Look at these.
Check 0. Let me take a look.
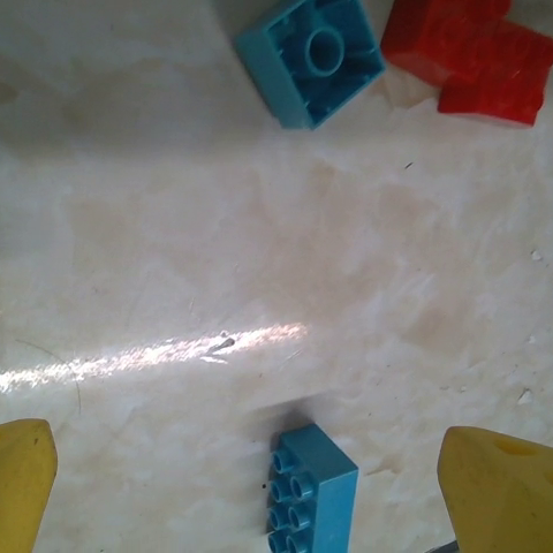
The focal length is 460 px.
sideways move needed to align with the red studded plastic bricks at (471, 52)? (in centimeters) right: 7.7
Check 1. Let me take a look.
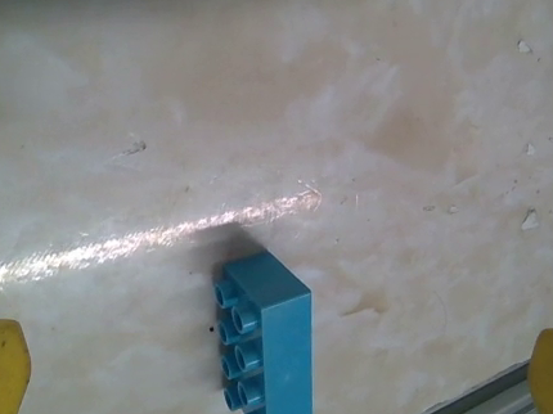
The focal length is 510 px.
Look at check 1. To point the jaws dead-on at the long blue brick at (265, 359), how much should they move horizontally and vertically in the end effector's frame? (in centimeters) left: 0.5; down: 6.0
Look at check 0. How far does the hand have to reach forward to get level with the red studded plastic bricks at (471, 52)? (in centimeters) 10.5
